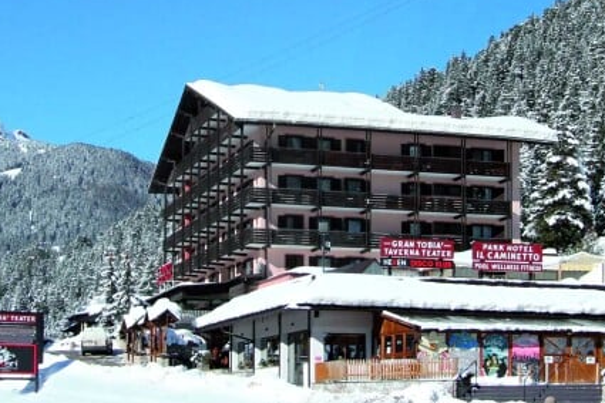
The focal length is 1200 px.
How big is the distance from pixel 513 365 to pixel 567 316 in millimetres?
4229

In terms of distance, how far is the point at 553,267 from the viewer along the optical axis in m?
64.4

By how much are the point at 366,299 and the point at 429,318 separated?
8.11 feet

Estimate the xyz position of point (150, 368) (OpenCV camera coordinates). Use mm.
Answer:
(-7102, 7765, 56168)

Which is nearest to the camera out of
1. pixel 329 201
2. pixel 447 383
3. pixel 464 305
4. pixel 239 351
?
pixel 447 383

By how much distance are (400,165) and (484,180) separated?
241 inches

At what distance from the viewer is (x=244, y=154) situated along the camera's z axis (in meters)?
70.2

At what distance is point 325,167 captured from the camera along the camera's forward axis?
70.3 meters

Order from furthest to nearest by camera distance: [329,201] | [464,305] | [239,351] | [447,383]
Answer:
[329,201] > [239,351] > [464,305] > [447,383]

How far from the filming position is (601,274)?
61.4m

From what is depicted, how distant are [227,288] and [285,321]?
23898mm

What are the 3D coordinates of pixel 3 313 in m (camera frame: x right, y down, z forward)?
(-8.75, 3.29, 35.17)

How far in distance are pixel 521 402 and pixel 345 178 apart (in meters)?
37.1

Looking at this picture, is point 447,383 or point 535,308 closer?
point 447,383

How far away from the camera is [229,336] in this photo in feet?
195

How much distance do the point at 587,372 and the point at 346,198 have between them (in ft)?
87.4

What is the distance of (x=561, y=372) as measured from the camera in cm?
4533

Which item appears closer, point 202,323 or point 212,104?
point 202,323

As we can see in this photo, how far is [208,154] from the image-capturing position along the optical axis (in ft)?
258

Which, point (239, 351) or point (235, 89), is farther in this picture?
point (235, 89)

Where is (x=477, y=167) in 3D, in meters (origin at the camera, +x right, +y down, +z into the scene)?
(10.71, -2.09, 73.83)

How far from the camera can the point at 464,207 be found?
72.3 meters

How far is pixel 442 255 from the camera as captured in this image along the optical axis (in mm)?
54168
